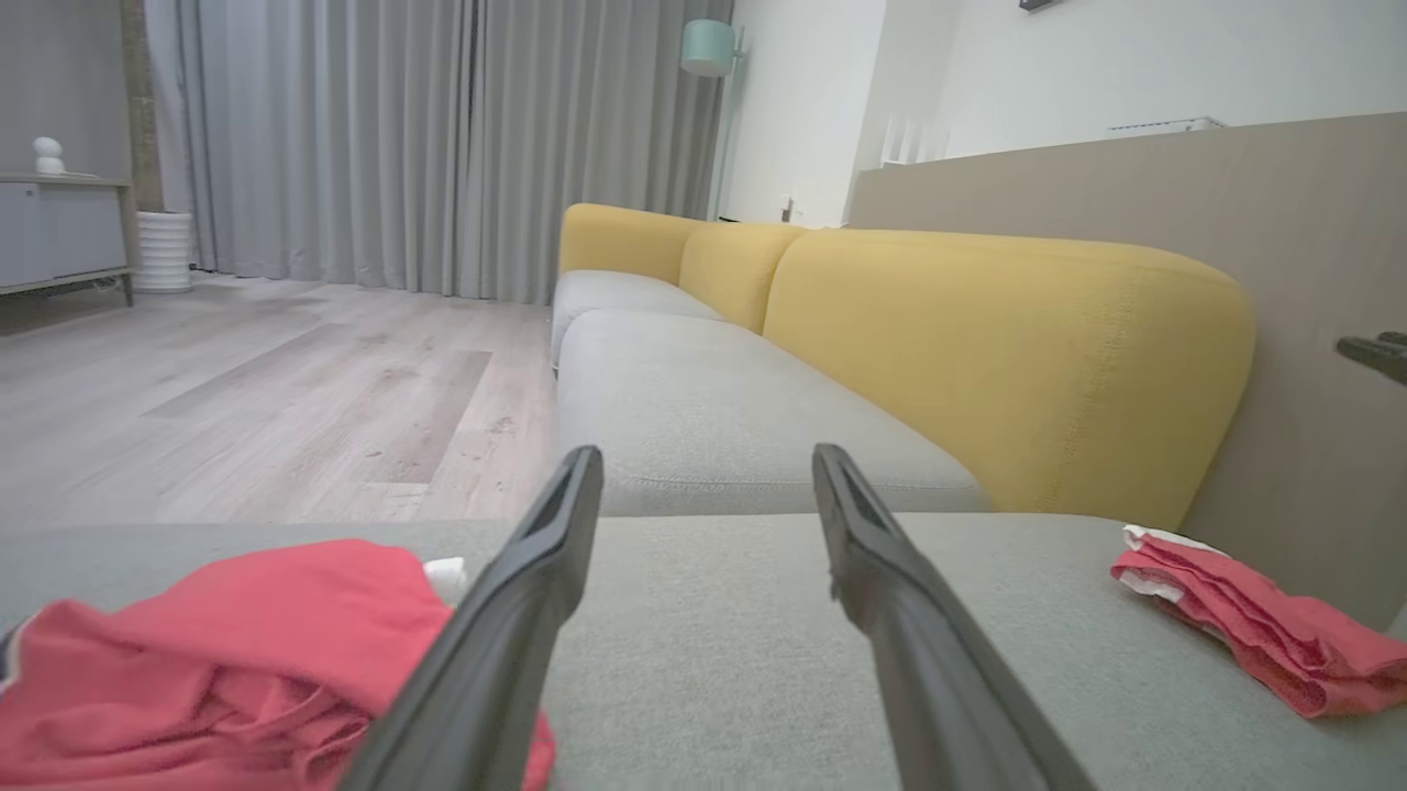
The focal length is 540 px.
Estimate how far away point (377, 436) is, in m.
1.332
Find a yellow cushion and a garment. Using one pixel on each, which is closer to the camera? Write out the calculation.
Yellow cushion: at (1052, 349), depth ≈ 71.3 cm
Garment: at (217, 688), depth ≈ 16.7 cm
Depths: 16.7 < 71.3
Answer: garment
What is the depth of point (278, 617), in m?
0.188
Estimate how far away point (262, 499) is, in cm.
100.3
